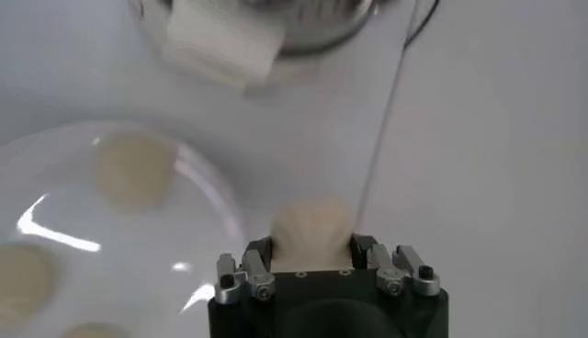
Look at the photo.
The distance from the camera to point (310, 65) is 0.467 meters.
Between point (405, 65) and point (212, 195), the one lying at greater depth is point (405, 65).
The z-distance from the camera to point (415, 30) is 0.549 meters.
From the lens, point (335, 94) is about 0.485 meters away.
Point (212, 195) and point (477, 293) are 0.565 meters apart.
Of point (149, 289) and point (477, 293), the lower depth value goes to point (149, 289).
